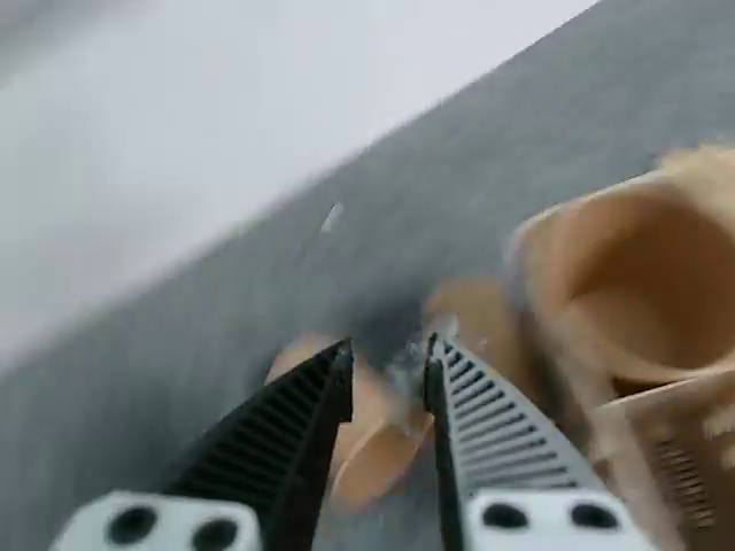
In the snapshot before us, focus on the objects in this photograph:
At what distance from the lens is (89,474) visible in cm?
38.7

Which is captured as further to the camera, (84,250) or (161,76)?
(84,250)

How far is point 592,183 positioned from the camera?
0.368 meters

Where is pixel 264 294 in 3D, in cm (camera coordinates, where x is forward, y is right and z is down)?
(40.9, -8.1, 1.5)

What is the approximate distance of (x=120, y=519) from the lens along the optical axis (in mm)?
74

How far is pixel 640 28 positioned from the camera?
1.339 ft

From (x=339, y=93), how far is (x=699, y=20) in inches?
11.13

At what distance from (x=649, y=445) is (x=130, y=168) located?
366 millimetres

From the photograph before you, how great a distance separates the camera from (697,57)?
38.4 centimetres

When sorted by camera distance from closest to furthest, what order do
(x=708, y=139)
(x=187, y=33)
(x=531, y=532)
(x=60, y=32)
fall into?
(x=531, y=532) → (x=60, y=32) → (x=187, y=33) → (x=708, y=139)

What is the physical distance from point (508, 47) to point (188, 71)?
25.7 centimetres

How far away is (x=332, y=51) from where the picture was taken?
364 millimetres

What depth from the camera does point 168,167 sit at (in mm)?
376

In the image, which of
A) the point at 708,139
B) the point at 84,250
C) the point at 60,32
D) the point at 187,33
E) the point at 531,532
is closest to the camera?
the point at 531,532

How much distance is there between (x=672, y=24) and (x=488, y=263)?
242 millimetres

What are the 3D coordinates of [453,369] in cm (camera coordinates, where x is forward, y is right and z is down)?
(11.3, 1.9, 2.1)

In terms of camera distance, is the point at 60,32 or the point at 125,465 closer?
the point at 60,32

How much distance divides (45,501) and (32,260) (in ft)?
0.593

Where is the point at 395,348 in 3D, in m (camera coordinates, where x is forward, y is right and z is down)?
(0.359, 0.020, 0.051)

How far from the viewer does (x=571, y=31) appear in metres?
0.427

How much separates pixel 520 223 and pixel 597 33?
17.9 cm

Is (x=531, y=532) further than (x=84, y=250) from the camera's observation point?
No

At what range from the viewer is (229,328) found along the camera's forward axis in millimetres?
405
